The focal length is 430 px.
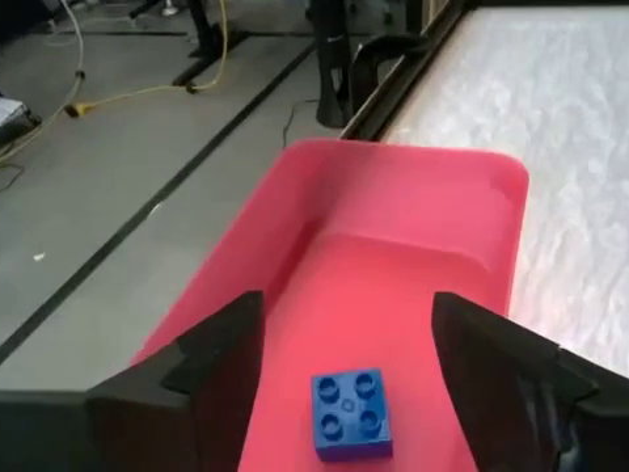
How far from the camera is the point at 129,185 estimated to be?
1.862 m

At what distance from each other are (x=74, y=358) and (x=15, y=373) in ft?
0.635

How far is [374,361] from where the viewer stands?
21.7 cm

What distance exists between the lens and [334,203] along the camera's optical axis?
272mm

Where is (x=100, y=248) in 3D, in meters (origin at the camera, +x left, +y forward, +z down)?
(0.824, 1.593, 0.048)

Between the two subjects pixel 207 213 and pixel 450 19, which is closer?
pixel 450 19

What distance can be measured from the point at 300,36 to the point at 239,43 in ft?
1.371

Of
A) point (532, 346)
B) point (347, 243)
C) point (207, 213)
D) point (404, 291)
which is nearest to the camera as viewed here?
point (532, 346)

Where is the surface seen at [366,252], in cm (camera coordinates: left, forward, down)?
(-3.2, 26.9, 1.0)

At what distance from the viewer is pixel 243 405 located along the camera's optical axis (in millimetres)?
85

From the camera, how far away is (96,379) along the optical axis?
1204 millimetres

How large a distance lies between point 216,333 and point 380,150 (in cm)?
17.8

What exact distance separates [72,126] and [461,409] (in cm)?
276.6

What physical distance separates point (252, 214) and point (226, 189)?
1550 mm

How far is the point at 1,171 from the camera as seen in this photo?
215.2cm

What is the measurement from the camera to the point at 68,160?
6.902 ft

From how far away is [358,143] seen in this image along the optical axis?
23.8 centimetres

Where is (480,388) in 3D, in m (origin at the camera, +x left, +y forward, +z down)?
(-0.031, 0.081, 0.029)

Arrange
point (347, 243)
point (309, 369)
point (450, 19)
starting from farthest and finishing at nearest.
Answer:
point (450, 19) > point (347, 243) > point (309, 369)

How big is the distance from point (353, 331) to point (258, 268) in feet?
0.202

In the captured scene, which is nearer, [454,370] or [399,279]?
[454,370]

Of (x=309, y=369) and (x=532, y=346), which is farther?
(x=309, y=369)

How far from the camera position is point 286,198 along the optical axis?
0.248 metres
